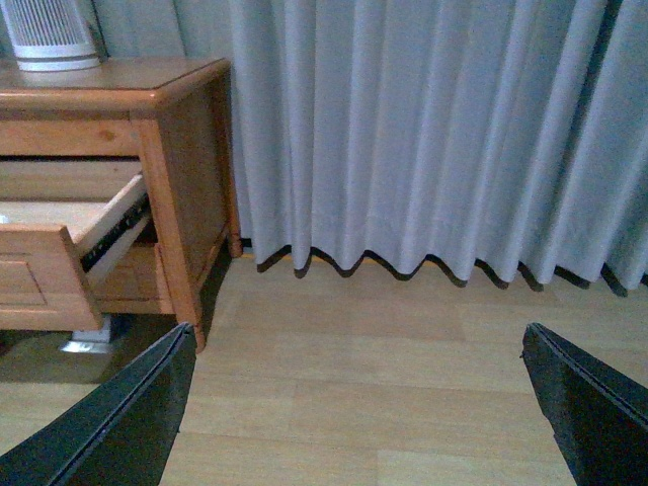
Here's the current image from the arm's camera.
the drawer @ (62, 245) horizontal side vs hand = Left.
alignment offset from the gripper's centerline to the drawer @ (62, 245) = 10.8 inches to the left / 5.2 inches down.
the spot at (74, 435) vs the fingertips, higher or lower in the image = Lower.
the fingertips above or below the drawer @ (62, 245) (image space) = Below.
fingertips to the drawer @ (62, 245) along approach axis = 10.8 inches.
